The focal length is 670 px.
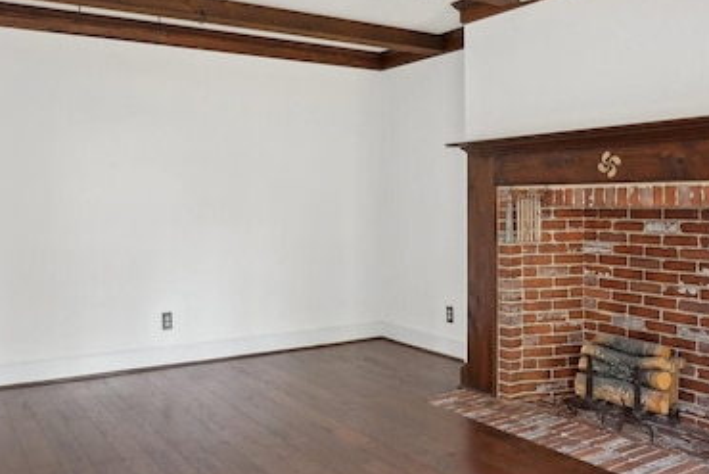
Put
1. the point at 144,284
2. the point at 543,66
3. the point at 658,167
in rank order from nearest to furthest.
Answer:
1. the point at 658,167
2. the point at 543,66
3. the point at 144,284

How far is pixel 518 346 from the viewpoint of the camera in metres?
4.18

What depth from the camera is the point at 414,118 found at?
18.2 ft

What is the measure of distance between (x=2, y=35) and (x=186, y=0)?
131cm

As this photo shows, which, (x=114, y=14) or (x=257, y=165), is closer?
(x=114, y=14)

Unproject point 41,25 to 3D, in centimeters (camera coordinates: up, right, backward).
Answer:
(139, -207, -428)

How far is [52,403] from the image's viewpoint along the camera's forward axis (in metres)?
4.04

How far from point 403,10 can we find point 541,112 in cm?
126

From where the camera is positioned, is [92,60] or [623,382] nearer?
[623,382]

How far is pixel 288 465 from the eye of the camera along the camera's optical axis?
319 cm

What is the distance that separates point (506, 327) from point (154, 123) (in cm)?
287

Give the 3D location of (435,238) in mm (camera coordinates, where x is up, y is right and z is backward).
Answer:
(-11, 638, -5357)

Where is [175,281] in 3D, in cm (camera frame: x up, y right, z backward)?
(-33, -136, -501)

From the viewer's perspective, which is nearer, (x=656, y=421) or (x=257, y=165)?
(x=656, y=421)

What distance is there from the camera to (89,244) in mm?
4639

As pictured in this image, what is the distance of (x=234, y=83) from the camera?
522 centimetres

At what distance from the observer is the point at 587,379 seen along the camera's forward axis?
13.0 ft

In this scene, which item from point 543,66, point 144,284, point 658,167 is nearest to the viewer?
point 658,167

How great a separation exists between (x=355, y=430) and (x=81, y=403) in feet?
5.64

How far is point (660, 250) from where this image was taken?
3864 mm

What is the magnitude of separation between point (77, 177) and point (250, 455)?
2.43m

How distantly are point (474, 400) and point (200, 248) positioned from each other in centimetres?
232

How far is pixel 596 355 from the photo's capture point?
3924 millimetres
